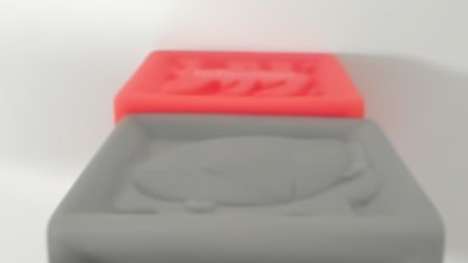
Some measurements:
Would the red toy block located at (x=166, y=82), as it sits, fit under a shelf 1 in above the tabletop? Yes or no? No
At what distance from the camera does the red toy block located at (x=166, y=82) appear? 6.0 in
